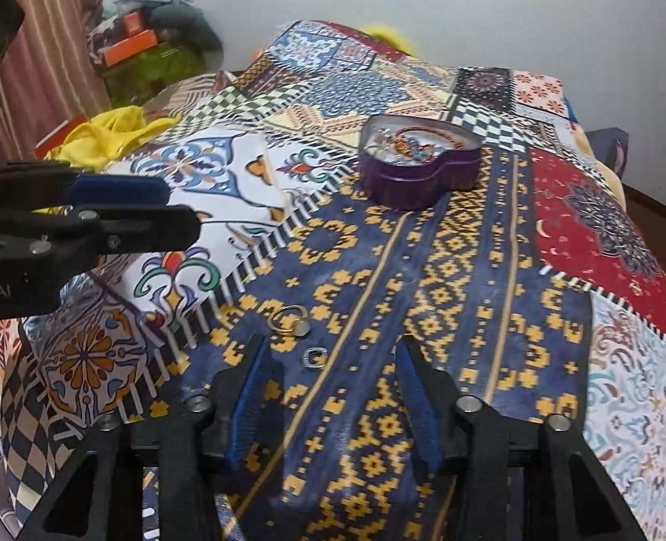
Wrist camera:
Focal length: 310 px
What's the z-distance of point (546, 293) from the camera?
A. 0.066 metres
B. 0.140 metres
B
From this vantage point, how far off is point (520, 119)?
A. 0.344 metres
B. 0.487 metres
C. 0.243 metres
B
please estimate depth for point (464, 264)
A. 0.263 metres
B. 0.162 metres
B
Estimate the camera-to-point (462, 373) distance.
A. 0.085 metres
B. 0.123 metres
B
